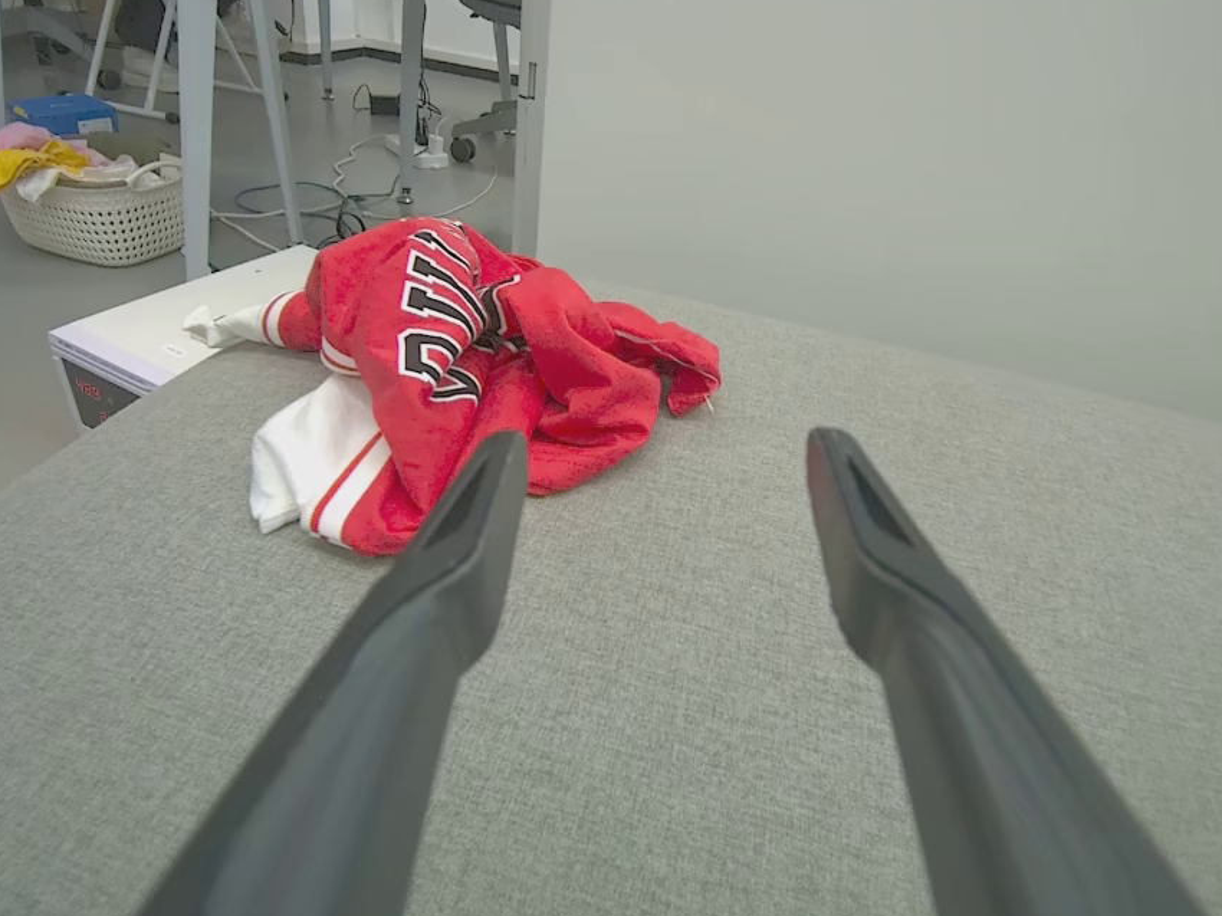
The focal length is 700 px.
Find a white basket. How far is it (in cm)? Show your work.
Position in the image: (102, 223)
Edges: (90, 182), (104, 264)
Size in pixels = √((104 − 90)² + (264 − 182)²) = 83 px
Real size ≈ 13.2 cm
Distance from the camera = focal length × real size ÷ size in pixels = 700 × 13.2 ÷ 83 = 111.3 cm
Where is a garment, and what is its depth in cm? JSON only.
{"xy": [397, 410], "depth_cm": 26.3}
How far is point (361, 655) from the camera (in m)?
0.07
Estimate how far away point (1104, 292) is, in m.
0.64
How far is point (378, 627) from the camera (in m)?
0.07
